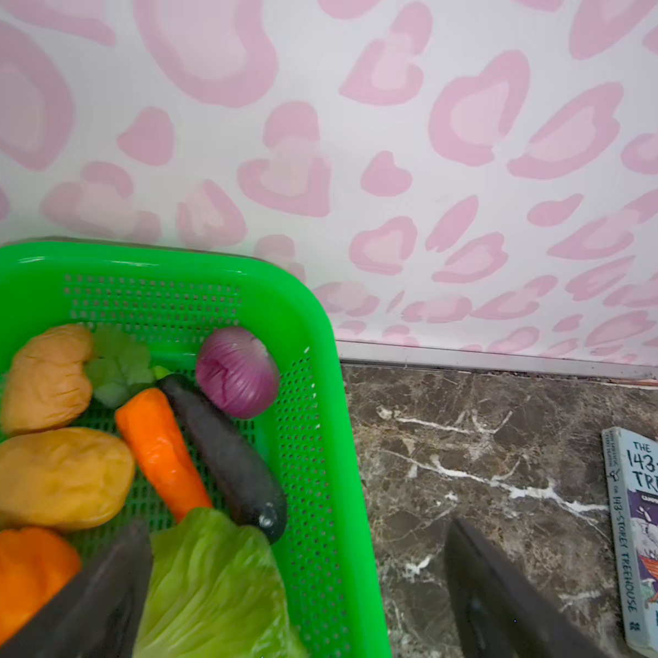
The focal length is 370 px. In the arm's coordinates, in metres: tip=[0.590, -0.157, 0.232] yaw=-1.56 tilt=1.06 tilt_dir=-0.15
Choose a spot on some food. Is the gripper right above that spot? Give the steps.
Food: pixel (55, 478)
Where the gripper would land: (224, 565)
Gap right in the picture: about -0.105 m
Gap up in the picture: about 0.044 m
Picture right, in the arm's axes = (cos(yaw), sin(yaw)) = (cos(-1.56), sin(-1.56)) = (0.011, -1.000)
Picture up, in the arm's axes = (-sin(yaw), cos(yaw)) = (1.000, 0.011)
Move = gap right * picture right + gap up * picture up = -0.105 * (0.011, -1.000) + 0.044 * (1.000, 0.011) = (0.043, 0.105) m
New position = tip + move = (0.590, -0.157) + (0.043, 0.105) = (0.633, -0.052) m
Length of the move = sqrt(0.043^2 + 0.105^2) = 0.113 m
Lined up (within 0.02 m)? 0.113 >= 0.02, so no
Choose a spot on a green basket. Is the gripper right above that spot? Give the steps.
Green basket: pixel (136, 256)
Where the gripper would land: (224, 565)
Gap right in the picture: about -0.085 m
Gap up in the picture: about 0.189 m
Picture right, in the arm's axes = (cos(yaw), sin(yaw)) = (cos(-1.56), sin(-1.56)) = (0.011, -1.000)
Picture up, in the arm's axes = (-sin(yaw), cos(yaw)) = (1.000, 0.011)
Move = gap right * picture right + gap up * picture up = -0.085 * (0.011, -1.000) + 0.189 * (1.000, 0.011) = (0.188, 0.087) m
New position = tip + move = (0.590, -0.157) + (0.188, 0.087) = (0.778, -0.070) m
Length of the move = sqrt(0.188^2 + 0.087^2) = 0.207 m
Lined up (within 0.02 m)? 0.207 >= 0.02, so no
